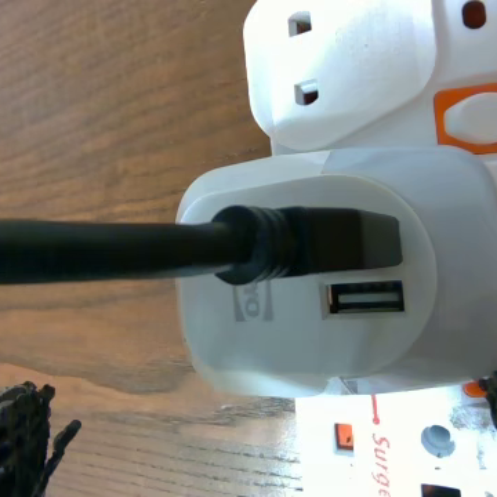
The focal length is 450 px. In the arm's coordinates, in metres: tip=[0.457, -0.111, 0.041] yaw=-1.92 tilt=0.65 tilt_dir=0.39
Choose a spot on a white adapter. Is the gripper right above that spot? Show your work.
White adapter: at (275, 336)
Going straight down, the gripper lands at: (253, 410)
Gap right in the picture ≈ 0.008 m
Gap up in the picture ≈ 0.017 m
Picture right, in the arm's axes = (cos(yaw), sin(yaw)) = (cos(-1.92), sin(-1.92)) = (-0.342, -0.940)
Picture up, in the arm's axes = (-sin(yaw), cos(yaw)) = (0.940, -0.342)
Move = gap right × picture right + gap up × picture up = 0.008 × (-0.342, -0.940) + 0.017 × (0.940, -0.342) = (0.013, -0.013) m
Goal = tip + move = (0.457, -0.111) + (0.013, -0.013) = (0.470, -0.124) m
Length of the move = √(0.013² + (-0.013)²) = 0.018 m
Lined up (within 0.02 m)? 0.018 < 0.02, so yes
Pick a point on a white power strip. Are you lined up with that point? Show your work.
White power strip: at (383, 73)
Going straight down, the gripper lands at: (253, 410)
Gap right in the picture ≈ 0.023 m
Gap up in the picture ≈ 0.075 m
Picture right, in the arm's axes = (cos(yaw), sin(yaw)) = (cos(-1.92), sin(-1.92)) = (-0.342, -0.940)
Picture up, in the arm's axes = (-sin(yaw), cos(yaw)) = (0.940, -0.342)
Move = gap right × picture right + gap up × picture up = 0.023 × (-0.342, -0.940) + 0.075 × (0.940, -0.342) = (0.063, -0.047) m
Goal = tip + move = (0.457, -0.111) + (0.063, -0.047) = (0.520, -0.158) m
Length of the move = √(0.063² + (-0.047)²) = 0.079 m
Lined up (within 0.02 m)? 0.079 ≥ 0.02, so no
